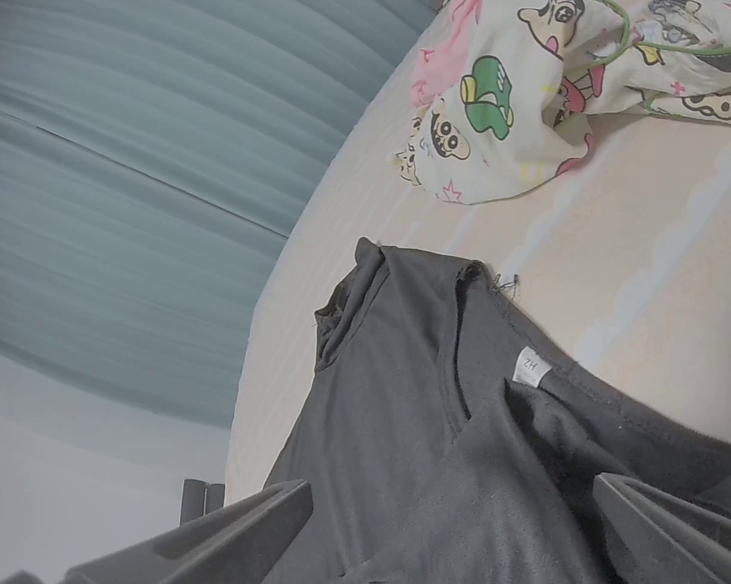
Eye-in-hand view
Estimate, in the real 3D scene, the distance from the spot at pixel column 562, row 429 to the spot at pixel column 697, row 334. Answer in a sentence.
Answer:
The segment joining the spot at pixel column 562, row 429 and the spot at pixel column 697, row 334 has a length of 6.8cm.
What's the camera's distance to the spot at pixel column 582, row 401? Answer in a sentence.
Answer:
Along the camera's viewing axis, the spot at pixel column 582, row 401 is 10.4cm out.
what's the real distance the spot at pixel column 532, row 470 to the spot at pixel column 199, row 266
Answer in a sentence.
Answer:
The vector from the spot at pixel column 532, row 470 to the spot at pixel column 199, row 266 has a length of 190.2cm.
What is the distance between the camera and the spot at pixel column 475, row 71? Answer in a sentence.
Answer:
The estimated depth of the spot at pixel column 475, row 71 from the camera is 15.4cm.
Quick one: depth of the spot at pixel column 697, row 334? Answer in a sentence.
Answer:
From the lens, the spot at pixel column 697, row 334 is about 7.3cm away.
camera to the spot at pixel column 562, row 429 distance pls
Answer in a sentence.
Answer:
The depth of the spot at pixel column 562, row 429 is 10.0cm.
